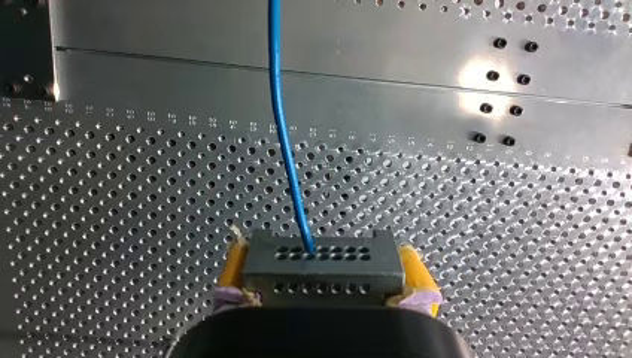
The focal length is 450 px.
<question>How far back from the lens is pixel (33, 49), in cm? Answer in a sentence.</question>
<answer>Relative to the camera, pixel (33, 49) sits at a depth of 42 cm.</answer>
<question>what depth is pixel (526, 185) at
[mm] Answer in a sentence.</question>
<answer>From the viewpoint of this photo, pixel (526, 185) is 468 mm away.</answer>
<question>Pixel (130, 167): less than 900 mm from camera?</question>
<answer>Yes.</answer>
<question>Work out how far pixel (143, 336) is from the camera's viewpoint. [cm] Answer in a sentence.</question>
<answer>The camera sees pixel (143, 336) at a depth of 52 cm.</answer>
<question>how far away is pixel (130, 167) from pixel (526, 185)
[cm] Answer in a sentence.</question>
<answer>Pixel (526, 185) and pixel (130, 167) sit about 41 cm from each other.</answer>
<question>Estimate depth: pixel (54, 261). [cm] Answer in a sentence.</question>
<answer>Relative to the camera, pixel (54, 261) sits at a depth of 49 cm.</answer>
